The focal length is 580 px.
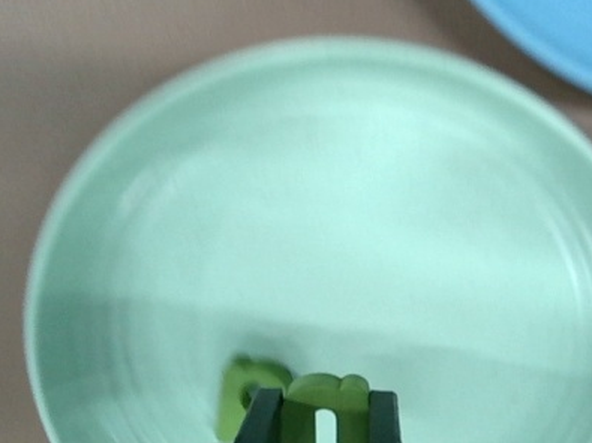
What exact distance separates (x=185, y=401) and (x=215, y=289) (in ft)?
0.15

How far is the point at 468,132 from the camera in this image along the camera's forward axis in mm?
165

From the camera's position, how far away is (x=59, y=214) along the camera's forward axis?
0.573 ft

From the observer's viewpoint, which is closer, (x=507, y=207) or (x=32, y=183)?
(x=507, y=207)

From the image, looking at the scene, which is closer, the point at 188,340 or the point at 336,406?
the point at 336,406

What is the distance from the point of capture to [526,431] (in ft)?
0.64

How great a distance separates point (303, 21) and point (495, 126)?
6.7cm

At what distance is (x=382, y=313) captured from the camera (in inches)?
7.63

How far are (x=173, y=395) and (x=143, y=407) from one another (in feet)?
0.04

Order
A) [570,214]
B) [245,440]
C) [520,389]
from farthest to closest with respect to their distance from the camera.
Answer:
1. [520,389]
2. [570,214]
3. [245,440]

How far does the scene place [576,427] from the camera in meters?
0.19

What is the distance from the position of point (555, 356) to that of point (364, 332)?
6.4cm

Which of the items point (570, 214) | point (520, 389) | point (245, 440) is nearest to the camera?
point (245, 440)

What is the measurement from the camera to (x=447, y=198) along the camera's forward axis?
17.9 centimetres

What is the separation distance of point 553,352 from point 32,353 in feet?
0.55

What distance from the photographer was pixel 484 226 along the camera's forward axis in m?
0.18

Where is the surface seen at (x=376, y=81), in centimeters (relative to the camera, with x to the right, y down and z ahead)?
(2.3, -3.9, 15.9)

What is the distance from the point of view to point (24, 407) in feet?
0.76

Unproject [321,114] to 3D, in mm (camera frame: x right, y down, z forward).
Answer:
(8, -32, 173)

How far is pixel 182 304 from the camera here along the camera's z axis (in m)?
0.20

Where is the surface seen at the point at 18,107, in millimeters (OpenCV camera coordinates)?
(-90, -38, 201)

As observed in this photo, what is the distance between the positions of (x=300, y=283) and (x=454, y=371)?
0.06m

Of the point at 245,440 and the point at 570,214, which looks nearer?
the point at 245,440
